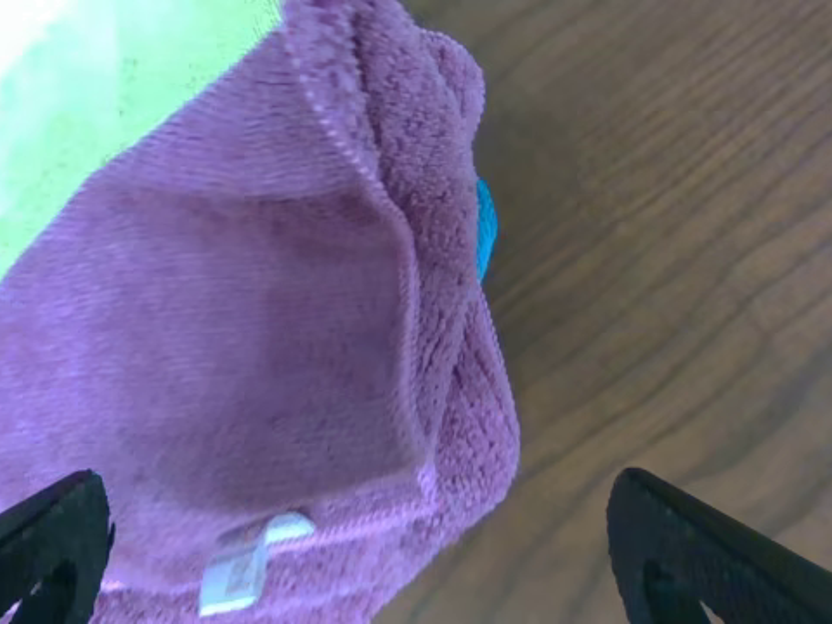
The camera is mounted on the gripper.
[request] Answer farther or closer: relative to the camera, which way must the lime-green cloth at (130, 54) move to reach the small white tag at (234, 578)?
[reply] closer
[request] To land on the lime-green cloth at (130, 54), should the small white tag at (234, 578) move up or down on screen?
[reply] up
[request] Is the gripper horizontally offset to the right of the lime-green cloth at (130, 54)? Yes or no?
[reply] yes
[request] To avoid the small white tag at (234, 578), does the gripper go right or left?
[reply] right
